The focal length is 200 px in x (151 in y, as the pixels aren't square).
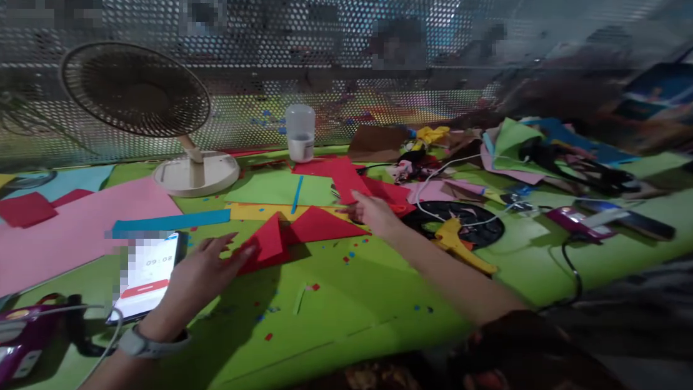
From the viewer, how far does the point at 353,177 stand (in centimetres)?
48.9

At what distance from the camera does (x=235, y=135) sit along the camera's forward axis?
0.733 metres

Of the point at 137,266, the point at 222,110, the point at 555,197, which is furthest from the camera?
the point at 222,110

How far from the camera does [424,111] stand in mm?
878

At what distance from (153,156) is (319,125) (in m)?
0.537

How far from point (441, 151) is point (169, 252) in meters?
0.811

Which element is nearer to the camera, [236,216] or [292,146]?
[236,216]

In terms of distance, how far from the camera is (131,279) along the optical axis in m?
0.298

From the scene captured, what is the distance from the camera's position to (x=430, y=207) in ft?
1.643

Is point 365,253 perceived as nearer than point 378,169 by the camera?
Yes

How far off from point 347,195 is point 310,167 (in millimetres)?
193

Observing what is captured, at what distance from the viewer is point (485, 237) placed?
1.512 feet

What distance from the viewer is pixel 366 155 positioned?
2.045 ft

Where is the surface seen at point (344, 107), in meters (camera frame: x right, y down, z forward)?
(-0.011, -0.537, 0.877)

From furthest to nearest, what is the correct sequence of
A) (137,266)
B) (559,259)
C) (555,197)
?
(555,197), (559,259), (137,266)

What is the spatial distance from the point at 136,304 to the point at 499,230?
0.679m

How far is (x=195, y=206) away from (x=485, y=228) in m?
0.653

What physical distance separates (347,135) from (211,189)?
1.599ft

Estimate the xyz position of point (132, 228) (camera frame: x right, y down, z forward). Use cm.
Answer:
(-42.0, 8.9, 35.5)

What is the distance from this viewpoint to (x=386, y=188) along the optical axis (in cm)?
52.6

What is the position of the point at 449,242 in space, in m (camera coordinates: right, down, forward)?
(0.190, 0.116, 0.403)

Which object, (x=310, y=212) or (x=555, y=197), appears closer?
(x=310, y=212)

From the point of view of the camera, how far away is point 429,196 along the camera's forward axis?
1.740 ft
